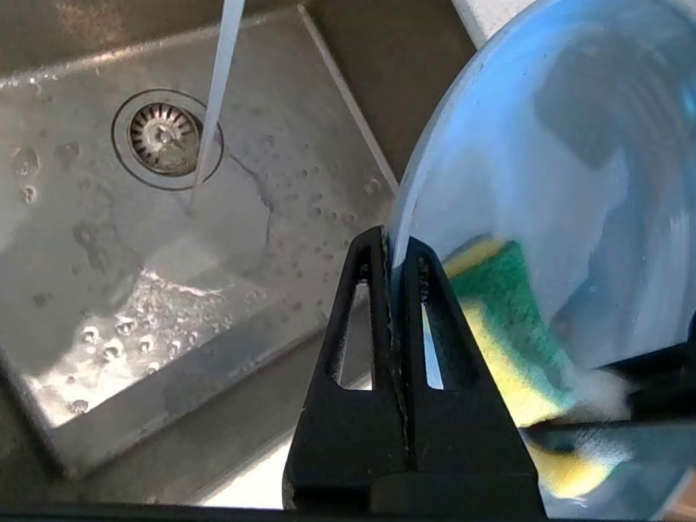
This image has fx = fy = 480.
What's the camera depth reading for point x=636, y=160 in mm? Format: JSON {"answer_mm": 203}
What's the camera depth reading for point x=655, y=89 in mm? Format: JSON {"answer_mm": 193}
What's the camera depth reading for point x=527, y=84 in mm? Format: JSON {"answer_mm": 165}
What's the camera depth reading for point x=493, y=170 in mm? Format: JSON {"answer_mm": 168}
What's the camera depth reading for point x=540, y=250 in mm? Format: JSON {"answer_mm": 191}
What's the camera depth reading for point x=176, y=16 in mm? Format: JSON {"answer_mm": 491}
